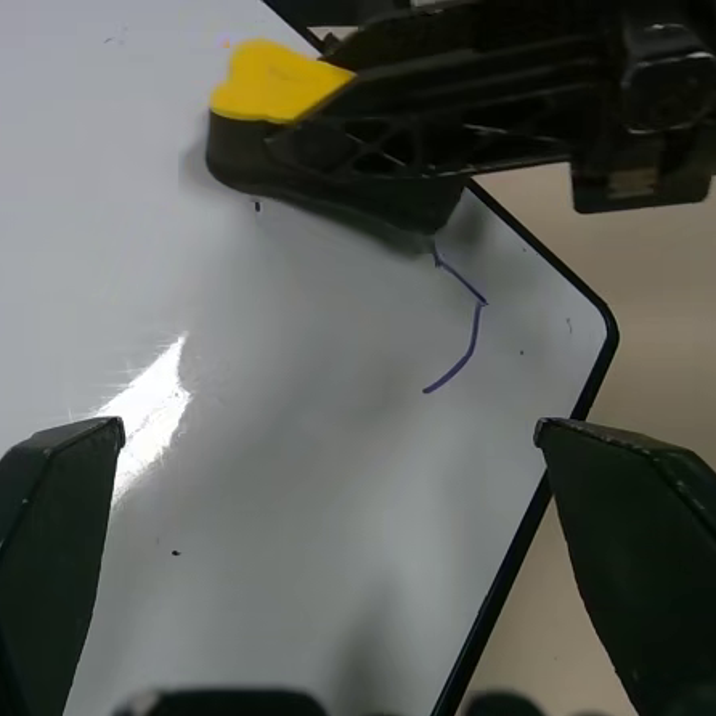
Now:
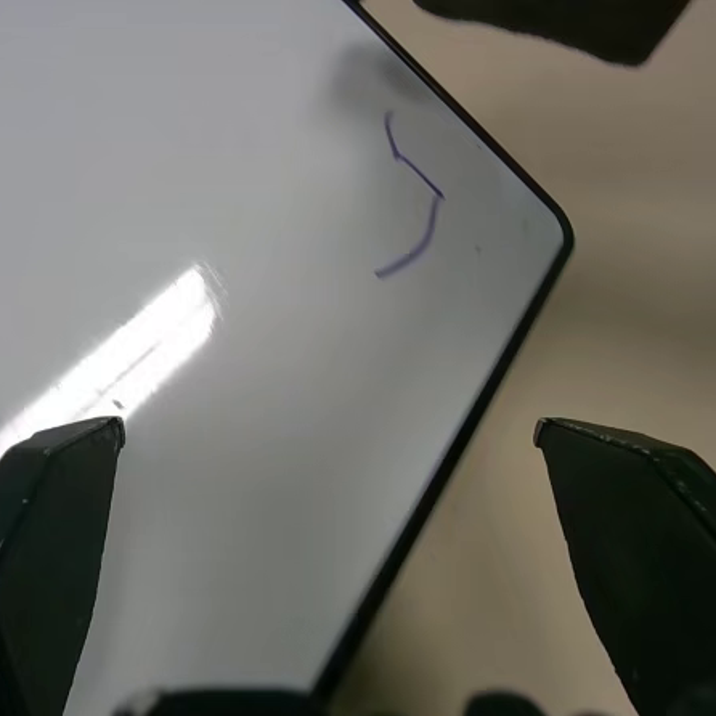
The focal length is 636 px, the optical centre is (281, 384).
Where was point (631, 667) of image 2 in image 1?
on the gripper
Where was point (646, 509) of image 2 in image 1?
on the gripper
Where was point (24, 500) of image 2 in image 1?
on the gripper
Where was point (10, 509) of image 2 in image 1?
on the gripper
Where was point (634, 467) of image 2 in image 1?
on the gripper
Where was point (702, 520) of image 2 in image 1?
on the gripper
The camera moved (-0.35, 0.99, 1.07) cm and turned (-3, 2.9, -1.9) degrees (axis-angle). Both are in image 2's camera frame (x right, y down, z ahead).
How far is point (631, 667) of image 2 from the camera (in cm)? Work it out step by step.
Match in image 1: it moves with the camera, so can't triangulate
Estimated depth ≈ 7.8 cm
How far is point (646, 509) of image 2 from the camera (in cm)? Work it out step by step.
Match in image 1: it moves with the camera, so can't triangulate
Estimated depth ≈ 7.5 cm
